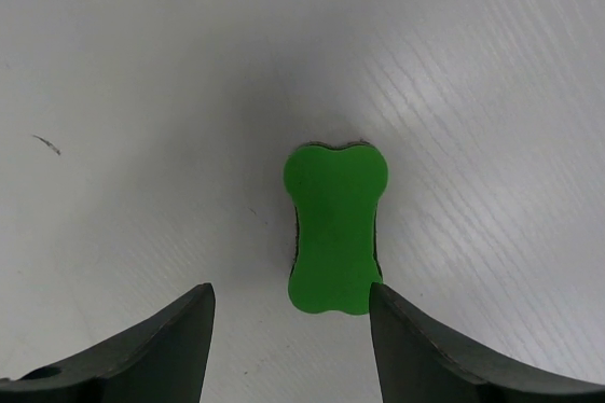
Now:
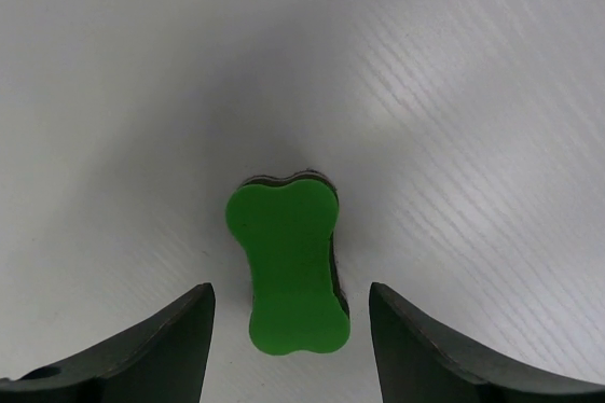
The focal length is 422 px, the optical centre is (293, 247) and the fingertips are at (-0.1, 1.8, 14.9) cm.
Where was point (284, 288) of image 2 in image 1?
[327, 248]
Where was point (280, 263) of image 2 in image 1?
[327, 223]
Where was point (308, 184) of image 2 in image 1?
[364, 151]
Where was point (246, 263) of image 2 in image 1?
[294, 221]
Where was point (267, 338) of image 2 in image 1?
[303, 296]
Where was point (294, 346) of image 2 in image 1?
[328, 306]
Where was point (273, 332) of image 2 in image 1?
[309, 290]
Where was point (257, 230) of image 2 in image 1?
[310, 189]
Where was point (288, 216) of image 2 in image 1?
[341, 178]
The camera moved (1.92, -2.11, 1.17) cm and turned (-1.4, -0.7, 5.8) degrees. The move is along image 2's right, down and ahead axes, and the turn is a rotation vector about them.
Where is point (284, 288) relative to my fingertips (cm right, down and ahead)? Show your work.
Match in image 1: (327, 248)
Lens distortion: small
Corrected for the turn = (327, 248) rotated by (1.4, 0.7, -5.8) degrees = (332, 234)
Disparity in y = 234 − 288 = -54 px
Pixels from centre = 234 − 247 = -13 px
Depth = (focal length × move down − pixels from centre × move ahead) ÷ disparity = (422 × (-2.11) − (-13) × 1.17) ÷ (-54) = (-890.42 − (-15.21)) ÷ (-54) = -875.21 ÷ (-54) = 16.2 cm
Right of the camera = (x − centre x) × depth ÷ focal length = (284 − 293) × 16.2 ÷ 422 = -0.3 cm
Down from the camera = (y − centre y) × depth ÷ focal length = (288 − 247) × 16.2 ÷ 422 = 1.6 cm
From the fingertips = (right, down, depth) − fingertips = (-0.3, 1.6, 16.2) − (-0.1, 1.8, 14.9) = (-0.2, -0.2, 1.3) cm
Between the fingers? maybe
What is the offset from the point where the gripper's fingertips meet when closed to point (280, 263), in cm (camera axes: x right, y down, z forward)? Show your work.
Match in image 1: (327, 223)
Lens distortion: small
Corrected for the turn = (327, 223) rotated by (1.4, 0.7, -5.8) degrees = (329, 209)
Disparity in y = 209 − 263 = -54 px
Pixels from centre = 209 − 247 = -38 px
Depth = (focal length × move down − pixels from centre × move ahead) ÷ disparity = (422 × (-2.11) − (-38) × 1.17) ÷ (-54) = (-890.42 − (-44.46)) ÷ (-54) = -845.96 ÷ (-54) = 15.7 cm
Right of the camera = (x − centre x) × depth ÷ focal length = (280 − 293) × 15.7 ÷ 422 = -0.5 cm
Down from the camera = (y − centre y) × depth ÷ focal length = (263 − 247) × 15.7 ÷ 422 = 0.6 cm
From the fingertips = (right, down, depth) − fingertips = (-0.5, 0.6, 15.7) − (-0.1, 1.8, 14.9) = (-0.4, -1.2, 0.8) cm
Between the fingers? maybe
